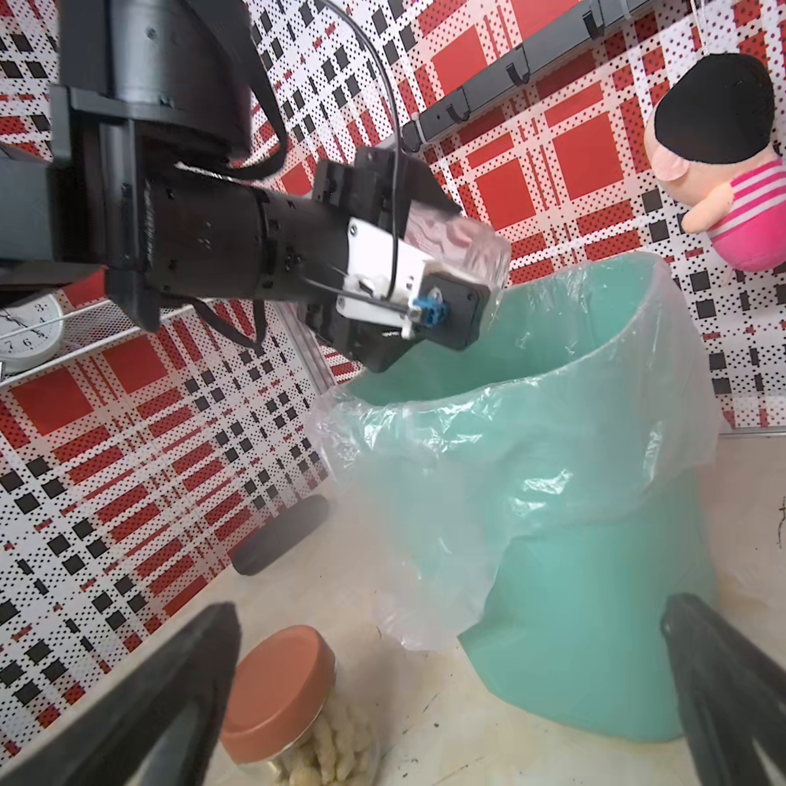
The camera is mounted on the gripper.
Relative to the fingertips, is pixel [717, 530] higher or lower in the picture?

higher

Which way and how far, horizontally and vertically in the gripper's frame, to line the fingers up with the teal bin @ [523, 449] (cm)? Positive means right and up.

[3.3, -2.3]

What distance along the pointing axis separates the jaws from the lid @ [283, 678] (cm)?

12.7

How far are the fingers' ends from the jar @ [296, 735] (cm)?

27.3

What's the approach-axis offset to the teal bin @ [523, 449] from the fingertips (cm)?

10.1

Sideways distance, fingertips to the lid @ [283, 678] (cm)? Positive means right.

-11.7

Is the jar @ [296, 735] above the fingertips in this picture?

no

